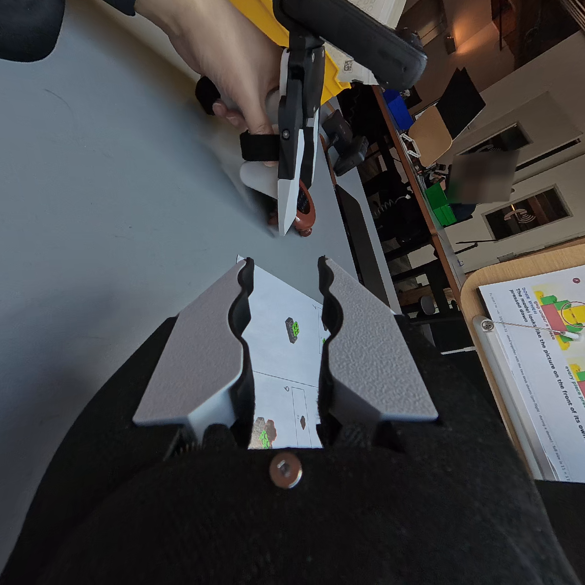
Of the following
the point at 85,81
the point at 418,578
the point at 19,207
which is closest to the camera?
the point at 418,578

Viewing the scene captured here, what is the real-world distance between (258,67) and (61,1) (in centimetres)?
13.1

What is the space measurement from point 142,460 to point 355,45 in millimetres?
260

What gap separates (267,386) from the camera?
0.212m

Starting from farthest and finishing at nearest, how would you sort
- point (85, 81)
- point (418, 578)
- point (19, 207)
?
point (85, 81), point (19, 207), point (418, 578)

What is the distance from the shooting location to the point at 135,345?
0.494 ft

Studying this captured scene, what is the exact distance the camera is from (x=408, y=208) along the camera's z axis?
5.511 feet

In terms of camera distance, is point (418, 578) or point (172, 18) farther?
point (172, 18)

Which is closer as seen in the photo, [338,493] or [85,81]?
[338,493]

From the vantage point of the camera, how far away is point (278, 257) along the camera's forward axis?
0.283 meters

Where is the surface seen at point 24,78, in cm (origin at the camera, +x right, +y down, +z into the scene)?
(-15.3, -12.2, 14.7)

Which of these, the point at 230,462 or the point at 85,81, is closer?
the point at 230,462

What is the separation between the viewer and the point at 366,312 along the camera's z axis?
9.6cm

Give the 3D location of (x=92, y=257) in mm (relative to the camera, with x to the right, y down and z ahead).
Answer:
(-111, -20, 147)

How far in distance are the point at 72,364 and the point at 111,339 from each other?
0.020m

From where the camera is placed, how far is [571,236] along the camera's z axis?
131.91 inches

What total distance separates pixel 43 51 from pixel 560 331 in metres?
0.520

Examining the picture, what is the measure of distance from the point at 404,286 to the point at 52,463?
157.90 inches

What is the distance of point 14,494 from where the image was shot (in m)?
0.103

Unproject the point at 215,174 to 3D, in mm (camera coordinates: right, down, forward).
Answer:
(-72, -113, 248)

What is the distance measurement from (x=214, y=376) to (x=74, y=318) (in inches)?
4.18

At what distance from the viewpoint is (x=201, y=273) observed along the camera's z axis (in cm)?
20.0

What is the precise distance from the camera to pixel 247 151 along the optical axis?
0.235 meters
